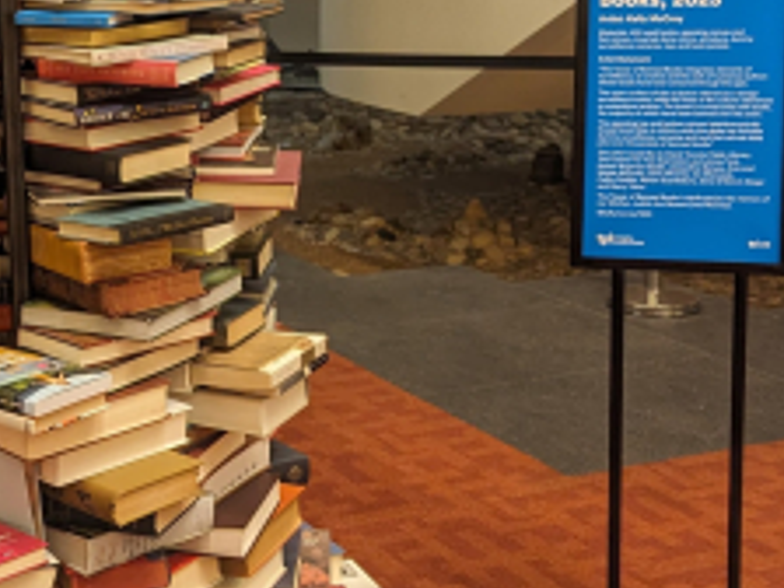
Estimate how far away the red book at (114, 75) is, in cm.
220.6
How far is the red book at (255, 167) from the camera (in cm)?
245.9
